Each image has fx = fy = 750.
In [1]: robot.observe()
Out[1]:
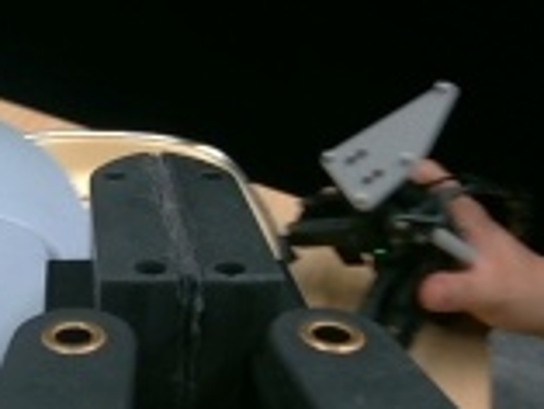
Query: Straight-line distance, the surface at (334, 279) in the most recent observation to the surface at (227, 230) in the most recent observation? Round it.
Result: distance from the surface at (334, 279) in the most recent observation to the surface at (227, 230) in the most recent observation is roughly 0.48 m
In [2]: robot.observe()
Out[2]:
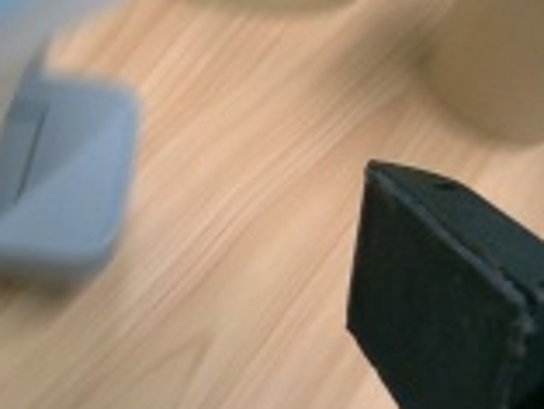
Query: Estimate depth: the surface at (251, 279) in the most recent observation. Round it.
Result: From the look of it, the surface at (251, 279) in the most recent observation is 0.23 m from the camera.
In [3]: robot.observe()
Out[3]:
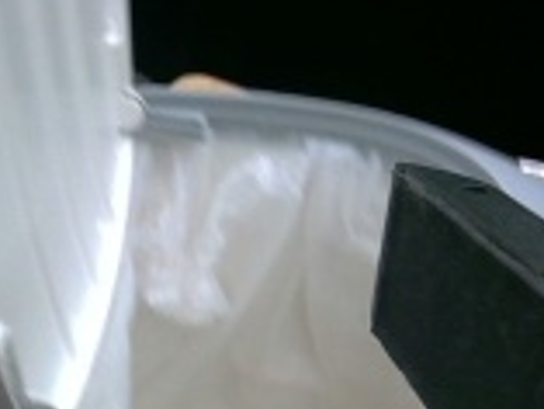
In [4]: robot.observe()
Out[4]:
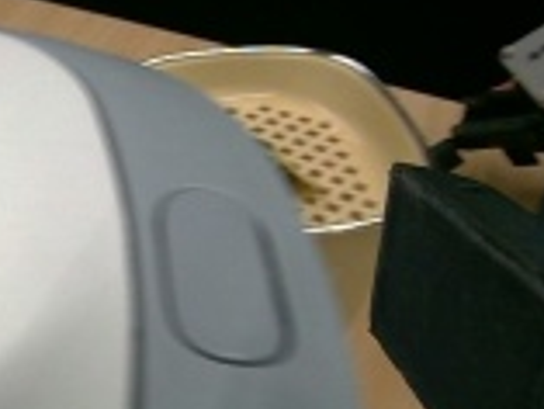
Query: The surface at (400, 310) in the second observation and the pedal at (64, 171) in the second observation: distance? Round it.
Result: distance from the surface at (400, 310) in the second observation to the pedal at (64, 171) in the second observation is roughly 0.12 m
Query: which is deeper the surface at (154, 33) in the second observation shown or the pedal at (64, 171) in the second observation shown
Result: Between the surface at (154, 33) in the second observation shown and the pedal at (64, 171) in the second observation shown, the more distant from the lens is the surface at (154, 33) in the second observation shown.
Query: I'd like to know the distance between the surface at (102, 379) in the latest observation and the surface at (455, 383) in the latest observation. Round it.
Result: The distance from the surface at (102, 379) in the latest observation to the surface at (455, 383) in the latest observation is 0.05 m.
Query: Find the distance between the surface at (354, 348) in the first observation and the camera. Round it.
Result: The surface at (354, 348) in the first observation has a depth from the camera of 0.08 m.
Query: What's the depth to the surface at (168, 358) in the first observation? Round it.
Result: From the lens, the surface at (168, 358) in the first observation is about 0.09 m away.
